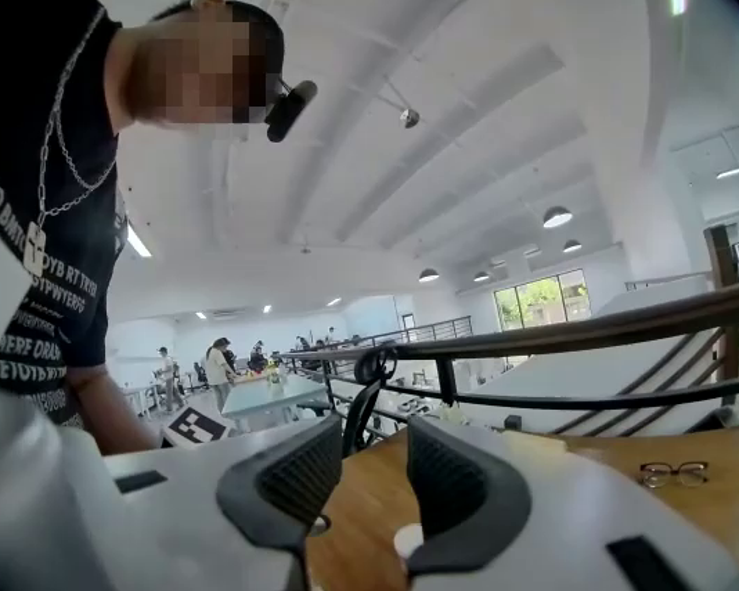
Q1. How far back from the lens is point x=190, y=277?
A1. Around 378.2 cm

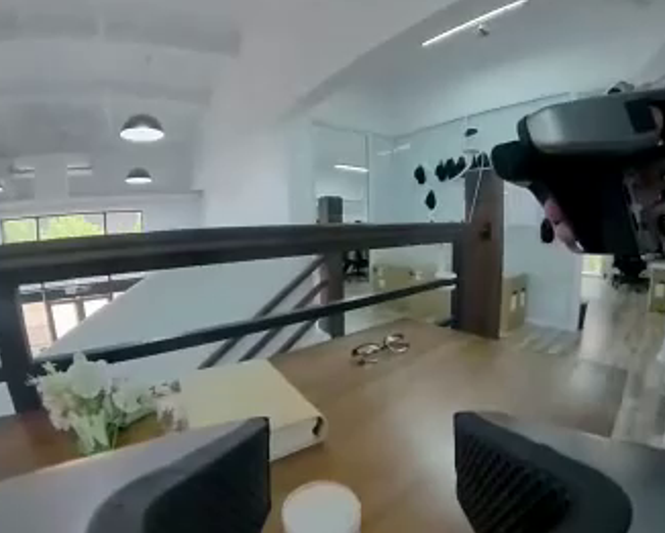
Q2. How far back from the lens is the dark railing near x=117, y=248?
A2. Around 53.6 cm

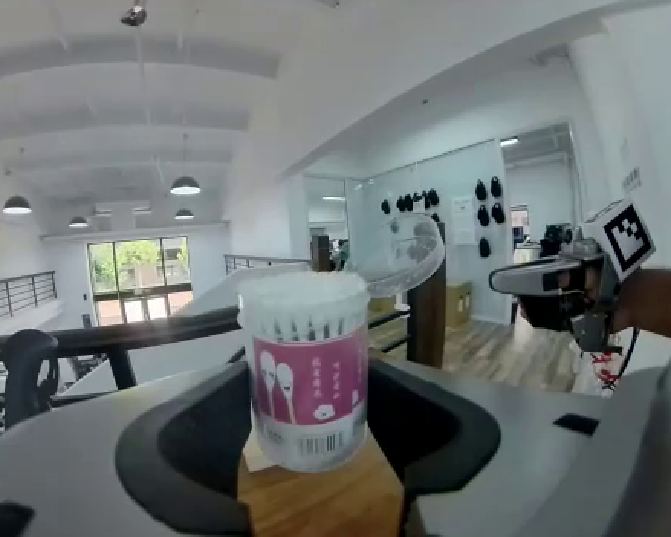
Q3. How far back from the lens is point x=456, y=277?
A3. Around 327.8 cm

